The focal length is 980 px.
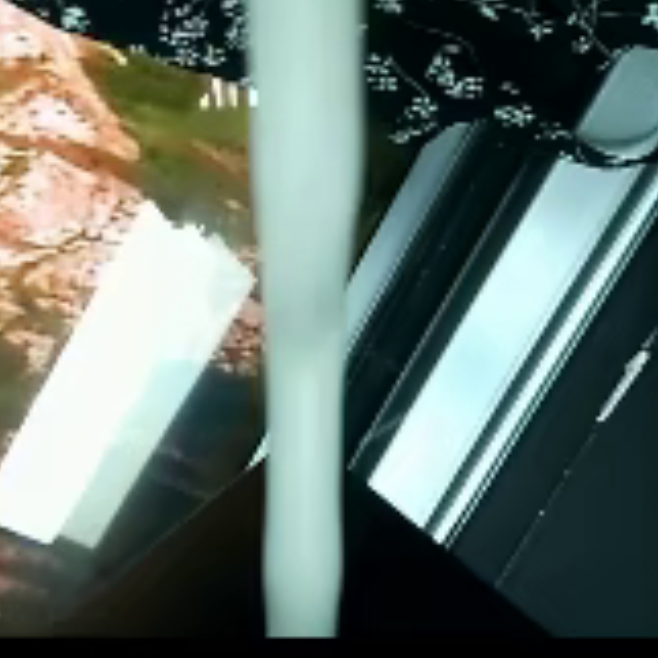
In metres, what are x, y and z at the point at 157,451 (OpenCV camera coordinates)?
(-0.061, 0.044, 0.348)

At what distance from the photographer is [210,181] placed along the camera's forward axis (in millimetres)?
322

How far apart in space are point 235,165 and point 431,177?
64mm

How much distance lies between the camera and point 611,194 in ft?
1.07

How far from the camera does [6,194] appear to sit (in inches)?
12.44

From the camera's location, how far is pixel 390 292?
1.098 feet

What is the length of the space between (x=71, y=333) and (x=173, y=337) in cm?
3.5

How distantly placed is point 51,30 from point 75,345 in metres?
0.10

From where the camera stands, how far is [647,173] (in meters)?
0.33

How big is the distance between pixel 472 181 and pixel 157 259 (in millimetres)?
107

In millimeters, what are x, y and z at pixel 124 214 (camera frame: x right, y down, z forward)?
(-68, -38, 322)

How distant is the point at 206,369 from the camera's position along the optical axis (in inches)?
13.38

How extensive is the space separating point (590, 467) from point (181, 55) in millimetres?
199

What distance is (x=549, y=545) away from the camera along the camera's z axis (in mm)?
363

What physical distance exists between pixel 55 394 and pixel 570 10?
0.21m

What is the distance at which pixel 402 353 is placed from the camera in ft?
1.12

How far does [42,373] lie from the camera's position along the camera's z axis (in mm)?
336

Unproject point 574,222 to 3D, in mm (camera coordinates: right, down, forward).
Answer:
(81, -35, 330)
